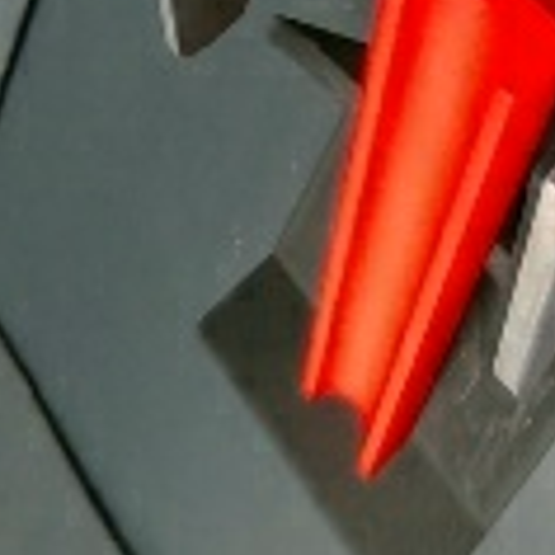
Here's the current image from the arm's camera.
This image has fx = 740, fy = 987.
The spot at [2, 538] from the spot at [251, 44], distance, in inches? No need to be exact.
Approximately 9 inches.
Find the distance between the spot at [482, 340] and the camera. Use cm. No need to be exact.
About 26 centimeters from the camera.
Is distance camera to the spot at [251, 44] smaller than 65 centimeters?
Yep
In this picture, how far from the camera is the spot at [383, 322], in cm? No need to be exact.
24 centimeters from the camera.
